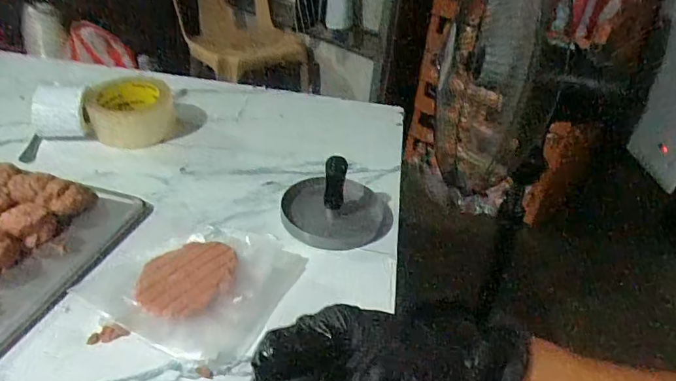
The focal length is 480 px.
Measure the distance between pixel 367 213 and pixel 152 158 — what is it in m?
0.264

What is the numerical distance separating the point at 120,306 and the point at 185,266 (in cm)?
6.1

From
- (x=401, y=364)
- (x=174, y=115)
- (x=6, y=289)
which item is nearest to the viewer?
(x=401, y=364)

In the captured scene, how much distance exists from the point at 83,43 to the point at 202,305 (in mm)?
1503

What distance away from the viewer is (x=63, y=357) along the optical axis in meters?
0.361

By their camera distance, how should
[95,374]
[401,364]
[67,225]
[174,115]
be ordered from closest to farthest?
1. [401,364]
2. [95,374]
3. [67,225]
4. [174,115]

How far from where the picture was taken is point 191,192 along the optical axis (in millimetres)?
540

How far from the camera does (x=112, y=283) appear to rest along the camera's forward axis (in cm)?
40.1

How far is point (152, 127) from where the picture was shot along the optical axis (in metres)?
0.627

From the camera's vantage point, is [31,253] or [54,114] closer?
[31,253]

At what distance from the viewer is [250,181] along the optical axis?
565mm

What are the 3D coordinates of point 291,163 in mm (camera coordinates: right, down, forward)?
(-59, -33, 607)

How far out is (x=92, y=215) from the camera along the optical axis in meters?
0.477

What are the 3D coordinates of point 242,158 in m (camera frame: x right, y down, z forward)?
(-0.116, -0.039, 0.590)

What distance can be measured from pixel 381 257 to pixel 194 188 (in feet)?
0.740

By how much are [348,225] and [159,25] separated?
122.4 centimetres

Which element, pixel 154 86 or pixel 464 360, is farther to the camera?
pixel 154 86

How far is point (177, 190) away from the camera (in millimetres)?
540

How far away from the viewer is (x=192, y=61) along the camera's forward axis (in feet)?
5.110

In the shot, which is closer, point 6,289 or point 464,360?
point 464,360

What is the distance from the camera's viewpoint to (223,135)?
617 millimetres

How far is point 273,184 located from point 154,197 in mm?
131

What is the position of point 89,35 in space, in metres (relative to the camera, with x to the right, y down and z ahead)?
(-0.794, -0.495, 1.550)
